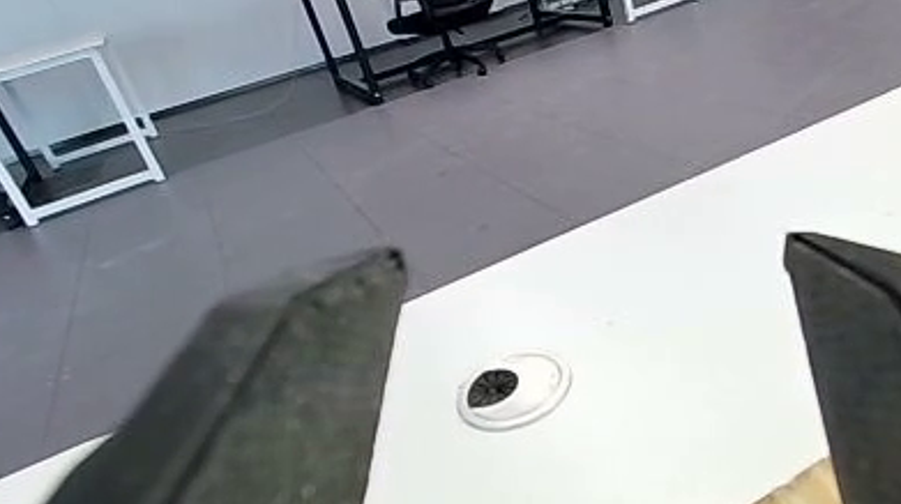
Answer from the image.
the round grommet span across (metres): 0.06
